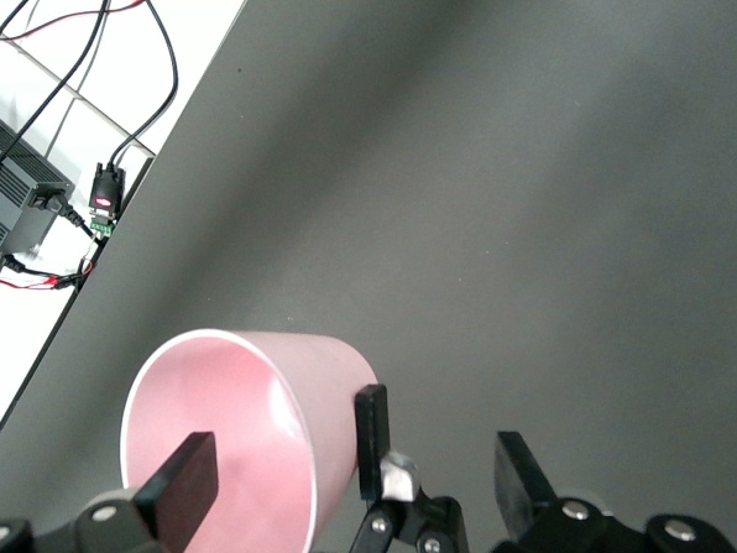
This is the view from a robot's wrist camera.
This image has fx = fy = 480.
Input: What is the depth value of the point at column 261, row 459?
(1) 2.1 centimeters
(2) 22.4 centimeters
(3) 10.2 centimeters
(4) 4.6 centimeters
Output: 2
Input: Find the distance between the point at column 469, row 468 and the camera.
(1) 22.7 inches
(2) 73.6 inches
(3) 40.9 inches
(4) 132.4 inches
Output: 1
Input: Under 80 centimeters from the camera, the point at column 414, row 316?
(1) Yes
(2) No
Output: 1
